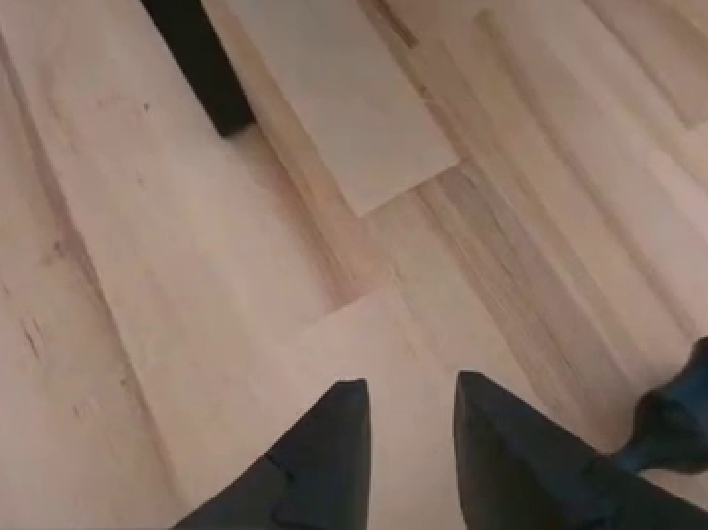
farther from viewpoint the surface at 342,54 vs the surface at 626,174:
the surface at 342,54
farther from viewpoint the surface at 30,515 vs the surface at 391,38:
the surface at 391,38
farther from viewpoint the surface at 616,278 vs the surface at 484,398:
the surface at 616,278
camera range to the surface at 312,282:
218 millimetres
